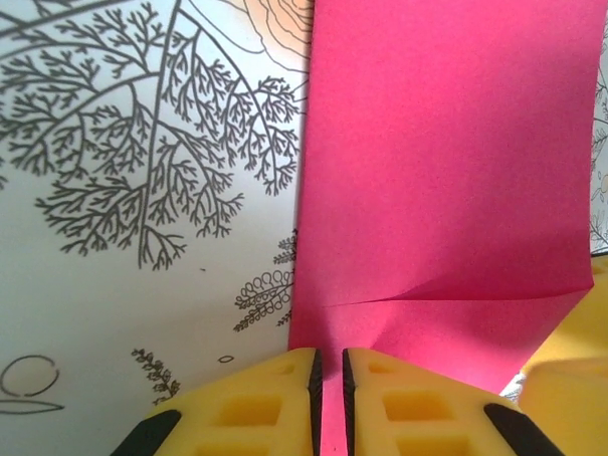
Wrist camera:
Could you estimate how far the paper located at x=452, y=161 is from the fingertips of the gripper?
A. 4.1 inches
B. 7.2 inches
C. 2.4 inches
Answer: C
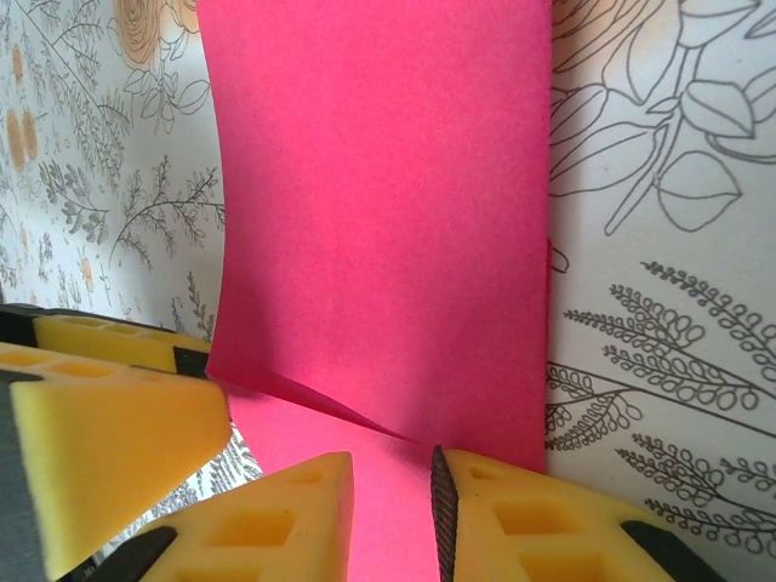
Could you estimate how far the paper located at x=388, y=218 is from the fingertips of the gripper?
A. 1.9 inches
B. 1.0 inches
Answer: A
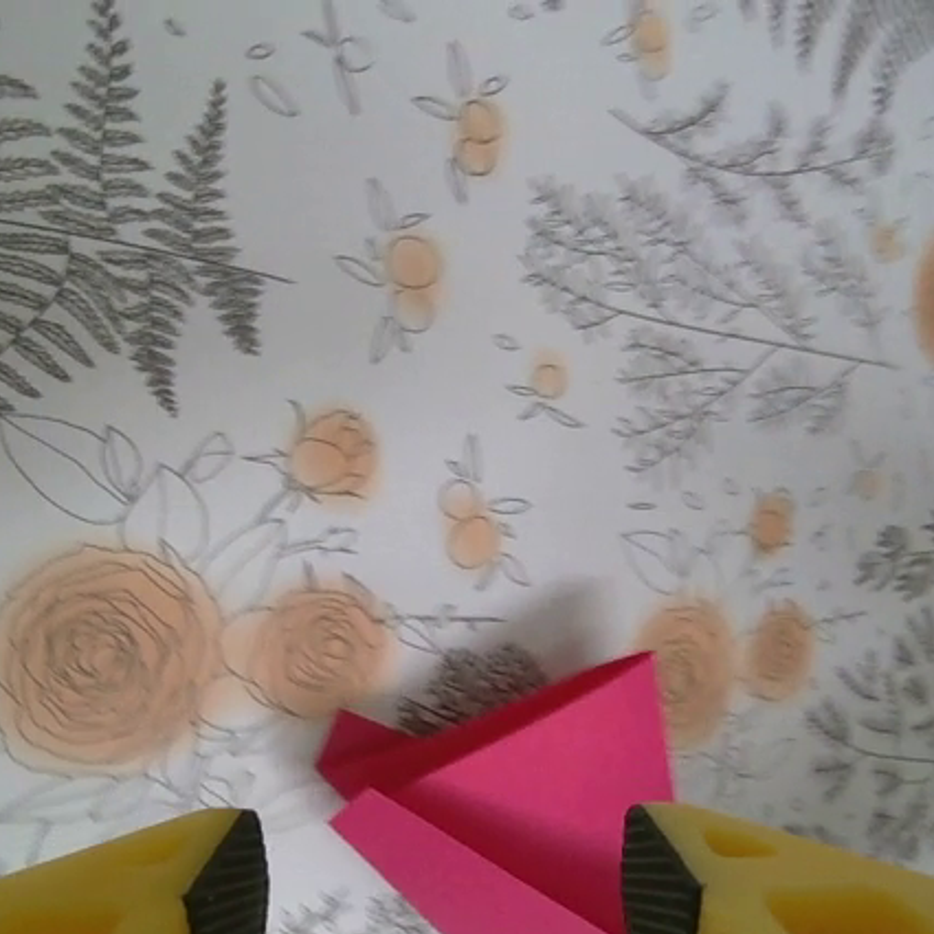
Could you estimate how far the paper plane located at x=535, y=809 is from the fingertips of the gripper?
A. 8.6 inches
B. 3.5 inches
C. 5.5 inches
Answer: B
